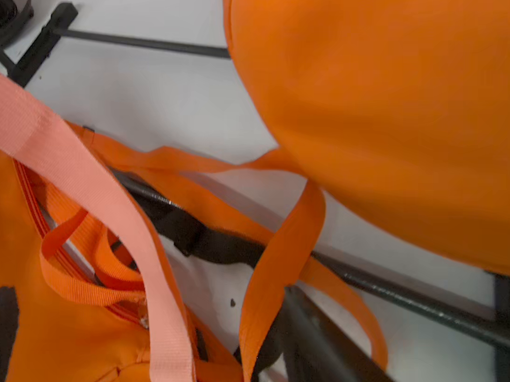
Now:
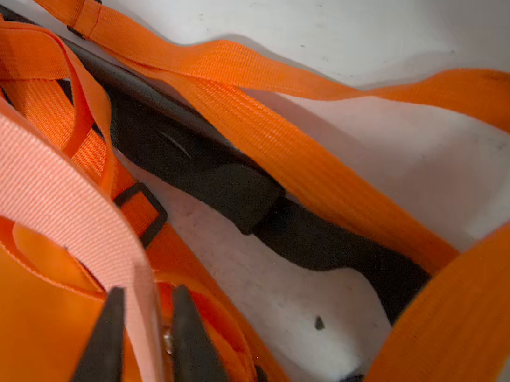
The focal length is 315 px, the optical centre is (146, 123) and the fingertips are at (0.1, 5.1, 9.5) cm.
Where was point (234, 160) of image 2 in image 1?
[173, 210]
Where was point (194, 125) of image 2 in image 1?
[151, 196]
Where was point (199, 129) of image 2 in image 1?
[154, 198]
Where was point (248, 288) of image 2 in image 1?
[192, 290]
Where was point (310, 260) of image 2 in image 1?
[217, 258]
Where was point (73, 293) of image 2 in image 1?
[86, 304]
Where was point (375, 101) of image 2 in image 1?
[246, 171]
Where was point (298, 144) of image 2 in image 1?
[205, 197]
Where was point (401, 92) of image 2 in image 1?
[255, 164]
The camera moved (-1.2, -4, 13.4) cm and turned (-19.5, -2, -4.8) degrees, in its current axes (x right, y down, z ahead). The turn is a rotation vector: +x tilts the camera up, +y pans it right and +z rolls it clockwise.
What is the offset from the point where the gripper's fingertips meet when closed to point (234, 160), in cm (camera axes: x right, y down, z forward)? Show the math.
Match in image 1: (173, 210)
Lens distortion: small, but non-square pixels can throw off triangulation
Depth by eye ~ 16.4 cm
Right of the camera = (x - centre x) * depth / focal length = (234 - 146) * 16.4 / 315 = 4.6 cm
Down from the camera = (y - centre y) * depth / focal length = (160 - 123) * 16.4 / 315 = 1.9 cm
Offset = (right, down, depth) - fingertips = (4.6, 1.9, 16.4) - (0.1, 5.1, 9.5) = (4.5, -3.2, 6.9) cm
Would the fingertips close on that exact spot? no
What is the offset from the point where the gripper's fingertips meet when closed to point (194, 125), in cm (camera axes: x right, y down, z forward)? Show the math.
Match in image 1: (151, 196)
Lens distortion: small, but non-square pixels can throw off triangulation
Depth by eye ~ 18.2 cm
Right of the camera = (x - centre x) * depth / focal length = (194 - 146) * 18.2 / 315 = 2.8 cm
Down from the camera = (y - centre y) * depth / focal length = (125 - 123) * 18.2 / 315 = 0.1 cm
Offset = (right, down, depth) - fingertips = (2.8, 0.1, 18.2) - (0.1, 5.1, 9.5) = (2.7, -5.0, 8.7) cm
Would the fingertips close on that exact spot? no
